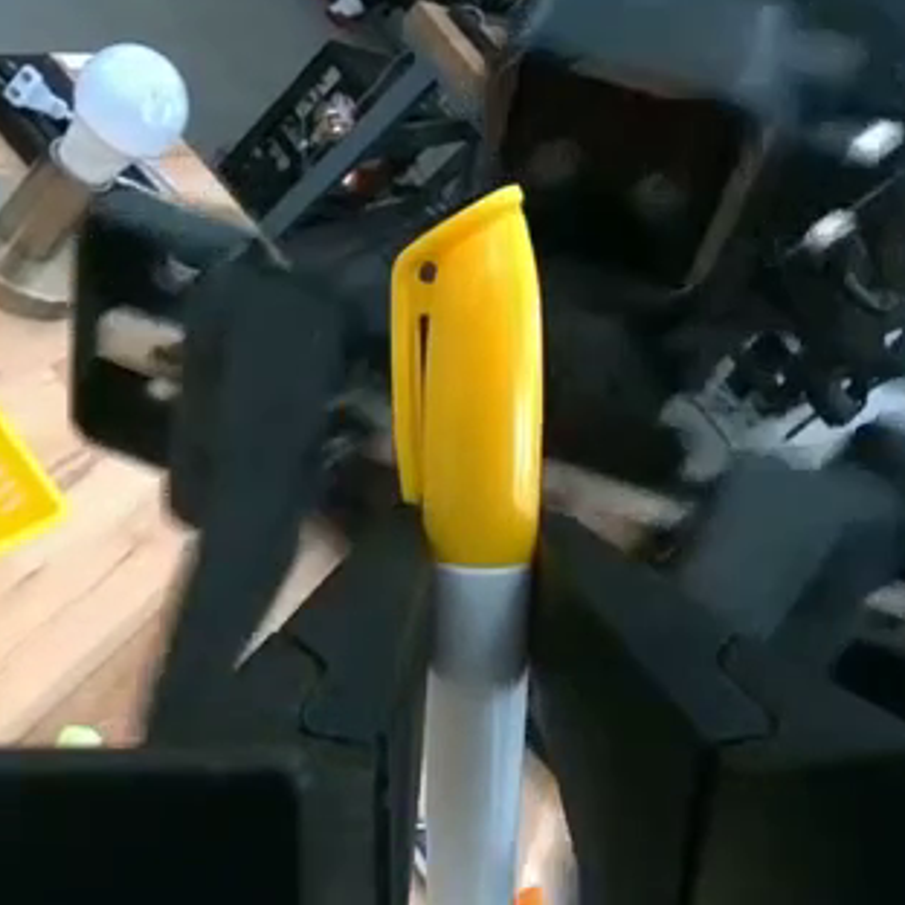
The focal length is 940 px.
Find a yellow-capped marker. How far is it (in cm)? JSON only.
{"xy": [465, 277], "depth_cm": 9.3}
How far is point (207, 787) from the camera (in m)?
0.035
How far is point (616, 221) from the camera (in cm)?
16.2
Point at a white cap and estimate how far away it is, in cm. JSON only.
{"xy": [131, 102], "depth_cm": 47.8}
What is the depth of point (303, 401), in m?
0.150
